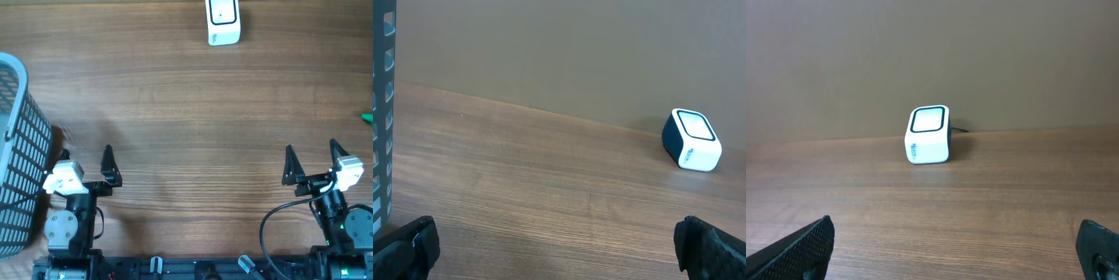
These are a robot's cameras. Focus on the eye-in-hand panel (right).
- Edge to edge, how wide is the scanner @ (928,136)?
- About 9.4 centimeters across.
